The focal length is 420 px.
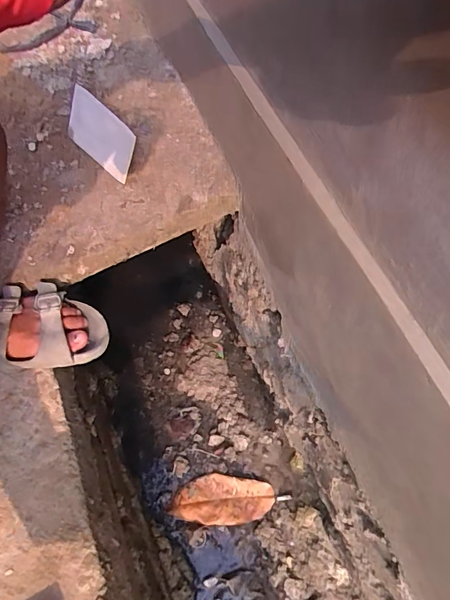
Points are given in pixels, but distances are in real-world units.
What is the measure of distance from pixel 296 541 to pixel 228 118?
780mm

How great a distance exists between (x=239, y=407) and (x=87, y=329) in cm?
46.0

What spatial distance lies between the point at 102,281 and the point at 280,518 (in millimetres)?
688

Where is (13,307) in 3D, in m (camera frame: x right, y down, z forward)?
(-0.281, 0.010, 0.552)

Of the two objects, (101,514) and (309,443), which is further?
(309,443)

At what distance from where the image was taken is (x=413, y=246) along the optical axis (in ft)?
1.106

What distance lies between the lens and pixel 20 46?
2.444ft

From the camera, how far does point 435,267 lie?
322 millimetres

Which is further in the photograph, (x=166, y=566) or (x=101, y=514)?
(x=166, y=566)

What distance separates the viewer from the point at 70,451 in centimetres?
53.1

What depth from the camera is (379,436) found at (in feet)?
1.458

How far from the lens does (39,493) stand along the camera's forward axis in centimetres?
51.2

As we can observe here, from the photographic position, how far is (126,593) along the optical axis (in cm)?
52.5

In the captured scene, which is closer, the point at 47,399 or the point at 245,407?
the point at 47,399

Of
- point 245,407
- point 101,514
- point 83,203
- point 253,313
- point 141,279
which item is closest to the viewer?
point 101,514

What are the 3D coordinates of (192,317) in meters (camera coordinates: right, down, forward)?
(-0.080, 0.043, 1.030)

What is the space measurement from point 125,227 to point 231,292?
257 millimetres

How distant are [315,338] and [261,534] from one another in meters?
0.522

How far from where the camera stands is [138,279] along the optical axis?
107.6 centimetres

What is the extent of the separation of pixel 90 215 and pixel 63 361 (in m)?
0.221

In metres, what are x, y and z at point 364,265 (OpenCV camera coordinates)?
(0.129, -0.032, 0.383)

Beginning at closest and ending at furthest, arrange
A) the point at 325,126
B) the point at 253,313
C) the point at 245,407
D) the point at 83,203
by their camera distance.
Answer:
the point at 325,126 < the point at 83,203 < the point at 253,313 < the point at 245,407

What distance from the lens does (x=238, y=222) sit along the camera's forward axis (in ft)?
2.104
